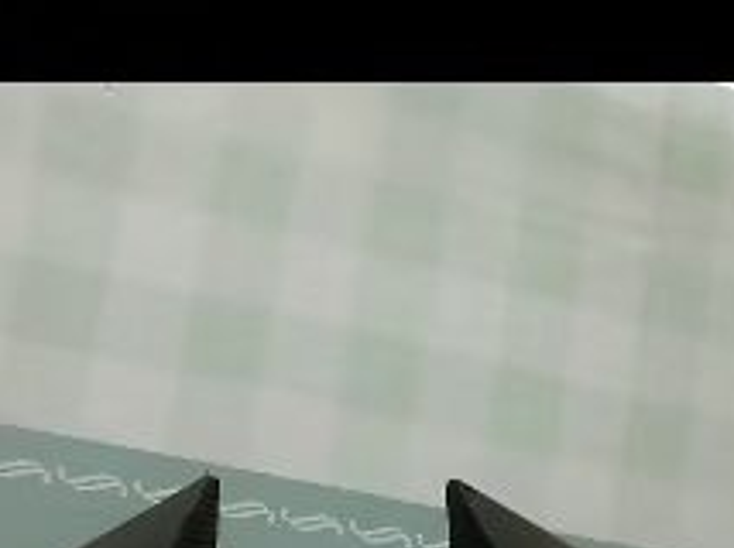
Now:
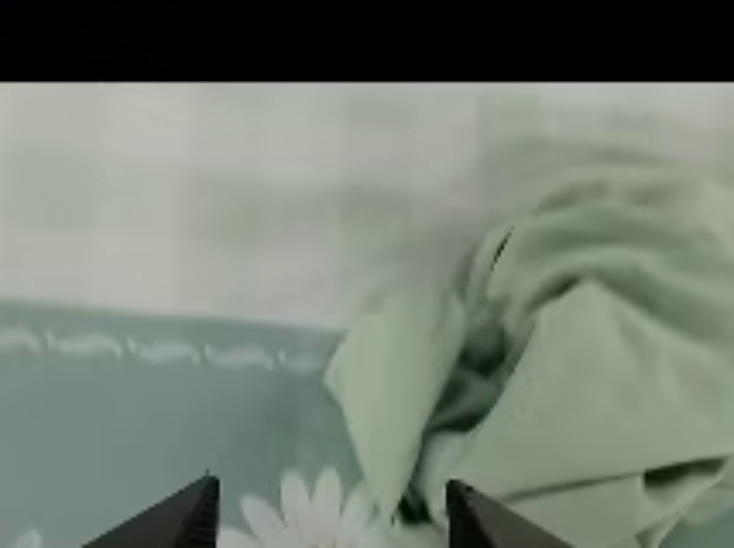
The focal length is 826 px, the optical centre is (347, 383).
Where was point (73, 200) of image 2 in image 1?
[235, 361]
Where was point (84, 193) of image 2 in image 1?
[245, 355]
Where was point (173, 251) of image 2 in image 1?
[321, 417]
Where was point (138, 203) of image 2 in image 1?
[294, 368]
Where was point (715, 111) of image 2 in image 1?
out of view
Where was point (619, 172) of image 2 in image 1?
out of view
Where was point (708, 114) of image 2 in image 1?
out of view
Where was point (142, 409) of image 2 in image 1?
out of view
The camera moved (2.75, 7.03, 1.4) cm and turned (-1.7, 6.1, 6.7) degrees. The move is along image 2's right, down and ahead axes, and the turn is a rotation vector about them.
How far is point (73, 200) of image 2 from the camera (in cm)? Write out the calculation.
Match in image 1: (235, 361)
Lens distortion: small
Without the rotation = (235, 361) rotated by (1.7, -6.1, -6.7) degrees = (141, 355)
Shift in y = 355 - 200 = 155 px
Pixels from centre = 355 - 383 = -28 px
Depth = (focal length * move down - pixels from centre * move ahead) / shift = (826 * 7.03 - (-28) * 1.4) / 155 = (5806.78 - (-39.2)) / 155 = 5845.98 / 155 = 37.7 cm
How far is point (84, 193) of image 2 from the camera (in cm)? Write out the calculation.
Match in image 1: (245, 355)
Lens distortion: small
Without the rotation = (245, 355) rotated by (1.7, -6.1, -6.7) degrees = (150, 347)
Shift in y = 347 - 193 = 154 px
Pixels from centre = 347 - 383 = -36 px
Depth = (focal length * move down - pixels from centre * move ahead) / shift = (826 * 7.03 - (-36) * 1.4) / 154 = (5806.78 - (-50.4)) / 154 = 5857.18 / 154 = 38.0 cm
